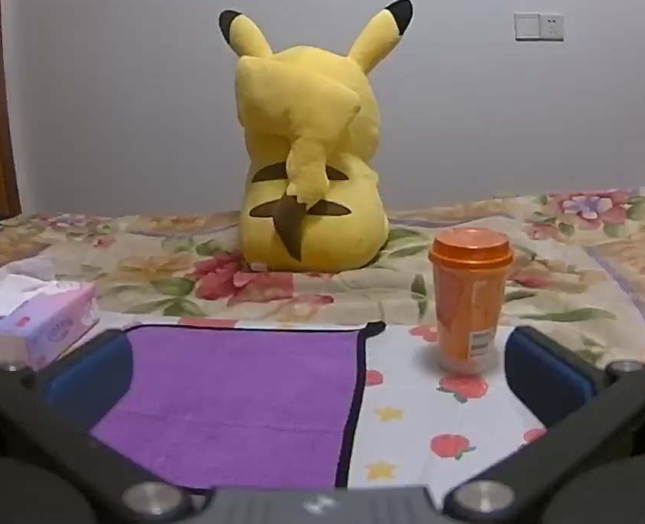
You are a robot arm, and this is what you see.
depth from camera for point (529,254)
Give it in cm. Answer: About 91.3cm.
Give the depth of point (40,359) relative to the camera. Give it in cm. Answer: Point (40,359) sits about 57.3cm away.
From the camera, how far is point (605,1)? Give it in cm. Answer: Approximately 160.1cm.
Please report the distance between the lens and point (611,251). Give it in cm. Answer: Maybe 89.6cm.
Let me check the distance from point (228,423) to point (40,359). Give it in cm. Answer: About 24.8cm.
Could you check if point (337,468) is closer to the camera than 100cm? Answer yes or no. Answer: Yes
